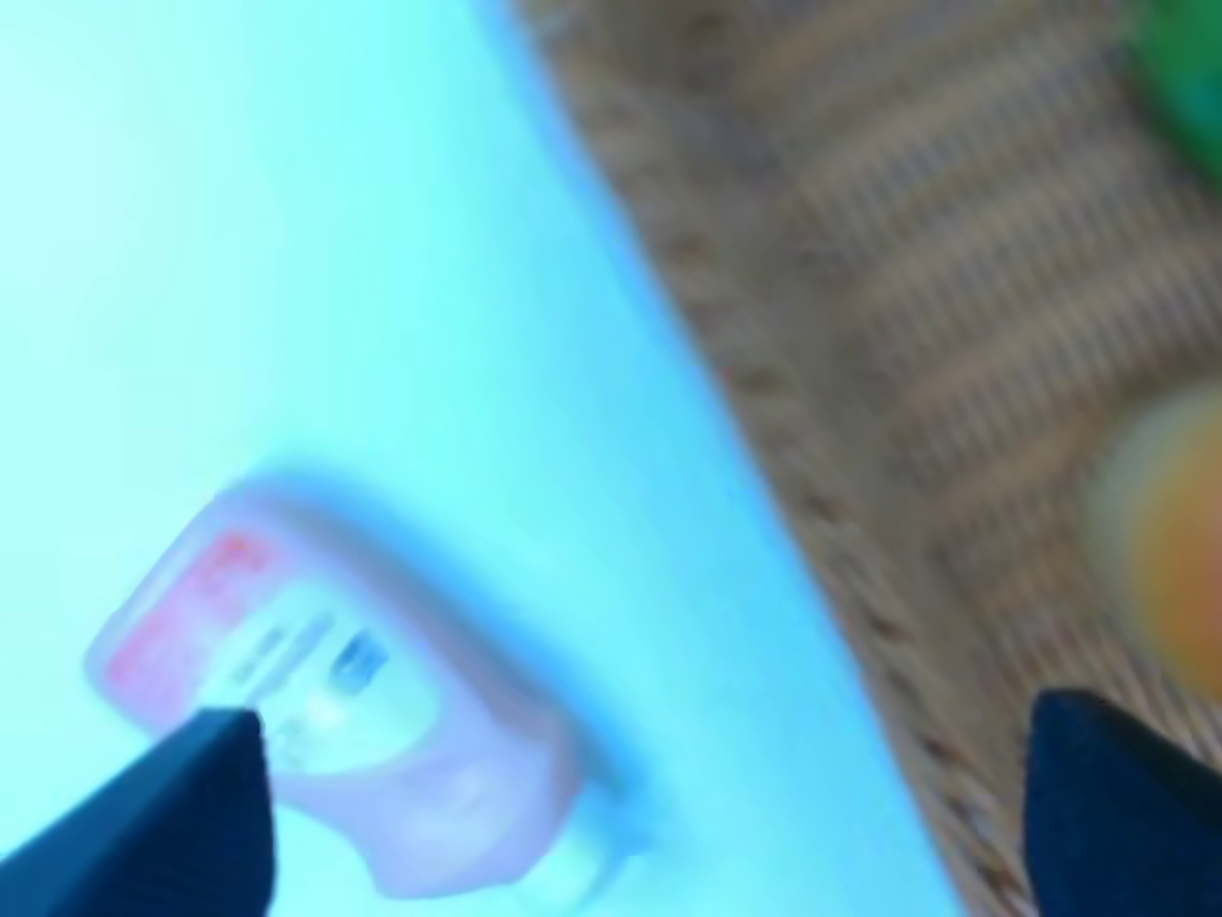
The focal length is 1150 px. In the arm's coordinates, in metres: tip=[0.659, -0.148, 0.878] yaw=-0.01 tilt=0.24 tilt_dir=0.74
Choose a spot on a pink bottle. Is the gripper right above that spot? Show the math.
Pink bottle: pixel (314, 696)
Spot straight below the gripper: (508, 449)
Offset right in the picture ≈ -0.044 m
Offset up in the picture ≈ -0.040 m
Picture right, in the arm's axes = (cos(yaw), sin(yaw)) = (cos(-0.01), sin(-0.01)) = (1.000, -0.010)
Picture up, in the arm's axes = (-sin(yaw), cos(yaw)) = (0.010, 1.000)
Move = offset right × picture right + offset up × picture up = -0.044 × (1.000, -0.010) + (-0.040) × (0.010, 1.000) = (-0.044, -0.040) m
Target = tip + move = (0.659, -0.148) + (-0.044, -0.040) = (0.615, -0.188) m
Distance to move = √((-0.044)² + (-0.040)²) = 0.059 m
Lined up (within 0.02 m)? 0.059 ≥ 0.02, so no
